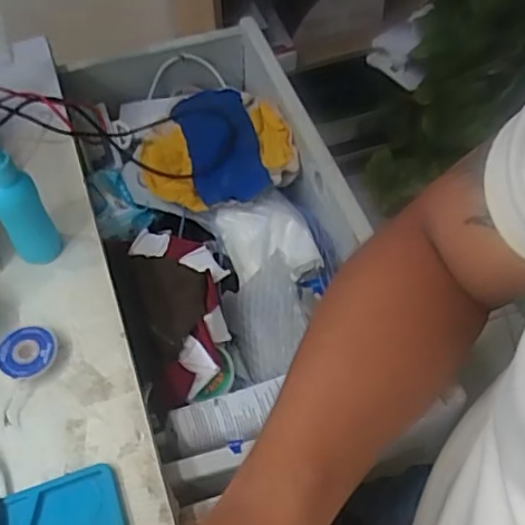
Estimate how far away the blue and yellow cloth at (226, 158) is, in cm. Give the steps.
Edges: (133, 155), (297, 154)
True span ≈ 16.6 cm
Apparent span = √((297 − 133)² + (155 − 154)²) = 164 px
Focal length ≈ 640 px
Depth = focal length × true span ÷ apparent span = 640 × 16.6 ÷ 164 = 64.8 cm
